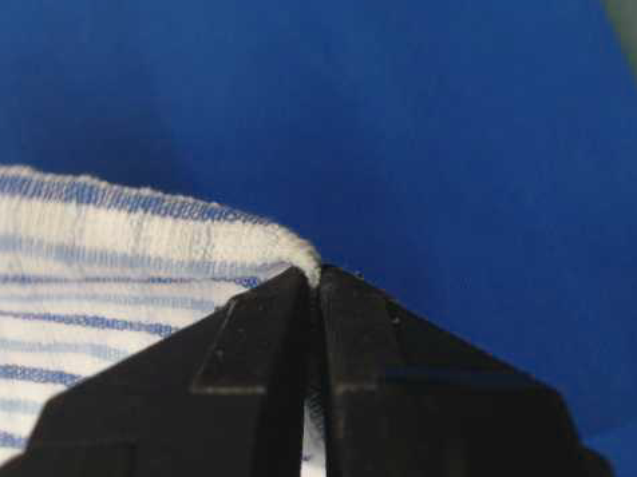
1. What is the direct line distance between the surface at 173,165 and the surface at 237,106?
3.3 centimeters
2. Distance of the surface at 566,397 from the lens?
29.6 centimeters
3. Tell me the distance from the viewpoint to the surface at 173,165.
31.0 centimeters
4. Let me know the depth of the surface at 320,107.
32.5 centimeters
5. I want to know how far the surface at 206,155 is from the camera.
31.3 centimeters
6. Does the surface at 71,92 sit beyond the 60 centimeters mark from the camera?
No
